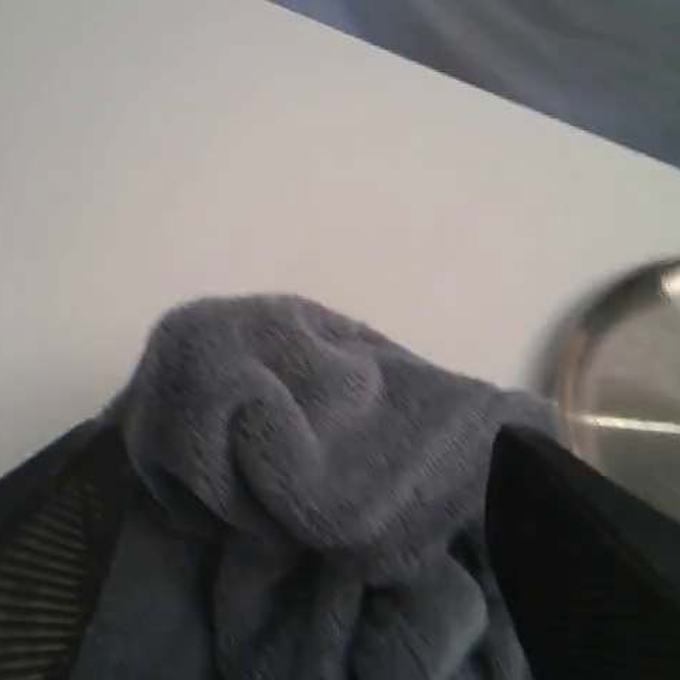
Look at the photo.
Relative to the end effector, the plate seen at <666, 369> falls on the right.
Along the gripper's pointing direction, the plate seen at <666, 369> lies ahead of the fingertips by 24.5 centimetres.
